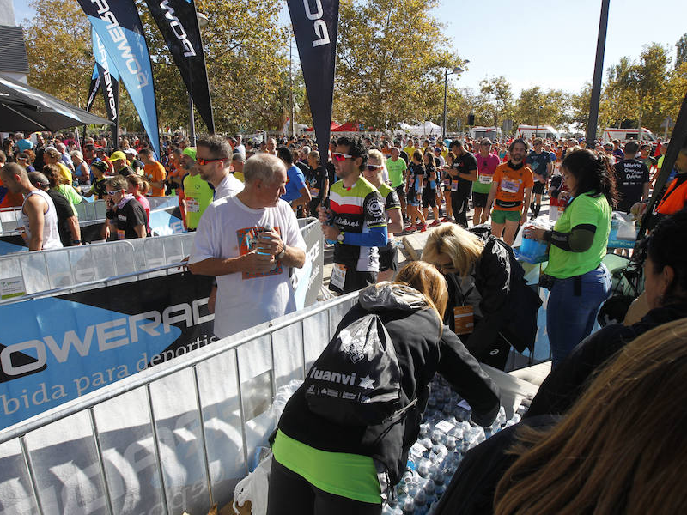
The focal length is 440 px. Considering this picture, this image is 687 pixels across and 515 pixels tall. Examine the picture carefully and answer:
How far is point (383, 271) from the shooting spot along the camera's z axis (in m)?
4.77

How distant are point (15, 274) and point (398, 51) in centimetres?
3111

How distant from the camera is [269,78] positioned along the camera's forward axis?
81.6 feet

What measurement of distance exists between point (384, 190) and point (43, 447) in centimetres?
376

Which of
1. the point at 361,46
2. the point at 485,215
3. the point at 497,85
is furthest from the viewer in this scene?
the point at 497,85

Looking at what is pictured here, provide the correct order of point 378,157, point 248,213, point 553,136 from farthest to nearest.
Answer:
point 553,136, point 378,157, point 248,213

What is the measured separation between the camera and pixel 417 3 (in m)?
30.1

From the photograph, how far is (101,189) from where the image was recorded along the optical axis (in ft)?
29.2

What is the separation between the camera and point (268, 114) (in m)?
37.7

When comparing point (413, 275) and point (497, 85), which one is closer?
point (413, 275)

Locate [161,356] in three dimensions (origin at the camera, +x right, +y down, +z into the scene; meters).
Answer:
(-1.72, 0.94, 4.23)

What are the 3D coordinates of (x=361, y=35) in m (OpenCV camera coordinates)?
(1.30, -15.43, 30.77)

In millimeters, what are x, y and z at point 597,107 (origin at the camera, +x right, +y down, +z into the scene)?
(4051, -2391, 6976)

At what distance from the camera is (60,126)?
6600 mm

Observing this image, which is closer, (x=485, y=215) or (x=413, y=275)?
(x=413, y=275)

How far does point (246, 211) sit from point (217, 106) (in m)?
23.7

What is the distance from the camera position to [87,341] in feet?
12.5

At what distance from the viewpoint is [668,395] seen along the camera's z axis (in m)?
0.67

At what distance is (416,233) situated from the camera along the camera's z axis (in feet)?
36.0

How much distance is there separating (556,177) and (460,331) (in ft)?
30.9

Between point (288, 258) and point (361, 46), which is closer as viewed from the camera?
point (288, 258)

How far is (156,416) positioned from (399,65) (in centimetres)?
3311

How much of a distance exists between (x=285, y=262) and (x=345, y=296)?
53 cm
